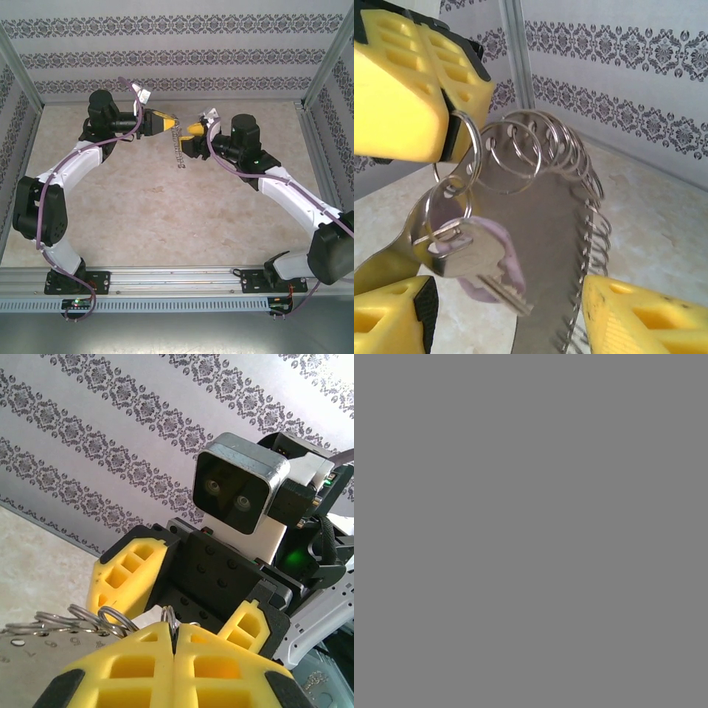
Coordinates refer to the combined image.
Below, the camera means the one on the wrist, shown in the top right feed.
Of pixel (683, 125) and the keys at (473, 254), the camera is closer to the keys at (473, 254).
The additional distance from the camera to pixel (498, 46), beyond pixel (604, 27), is 19.1 cm.
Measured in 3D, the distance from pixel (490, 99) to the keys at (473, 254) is 5.5 cm.
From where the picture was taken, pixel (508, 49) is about 76.0 cm away.
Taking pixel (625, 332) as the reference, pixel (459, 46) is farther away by 5.7 cm.
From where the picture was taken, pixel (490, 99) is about 10.5 cm away.
